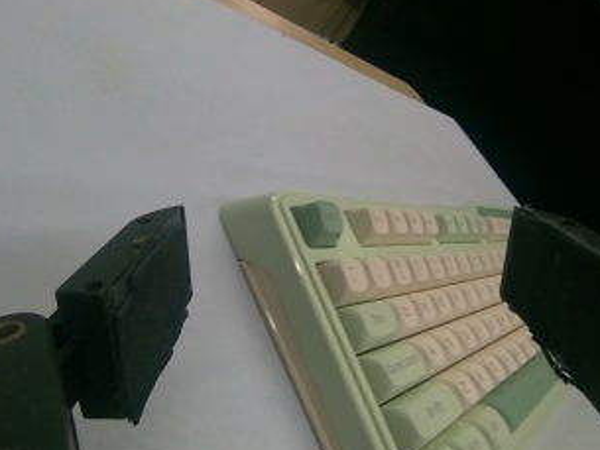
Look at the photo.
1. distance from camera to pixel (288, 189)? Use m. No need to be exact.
Around 0.25 meters
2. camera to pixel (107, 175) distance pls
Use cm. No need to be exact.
Around 17 centimeters
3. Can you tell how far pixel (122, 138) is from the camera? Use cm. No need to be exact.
Around 18 centimeters
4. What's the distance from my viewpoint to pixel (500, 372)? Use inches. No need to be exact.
Around 9 inches
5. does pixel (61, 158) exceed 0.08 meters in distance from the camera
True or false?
True
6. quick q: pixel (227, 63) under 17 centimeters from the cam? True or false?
False
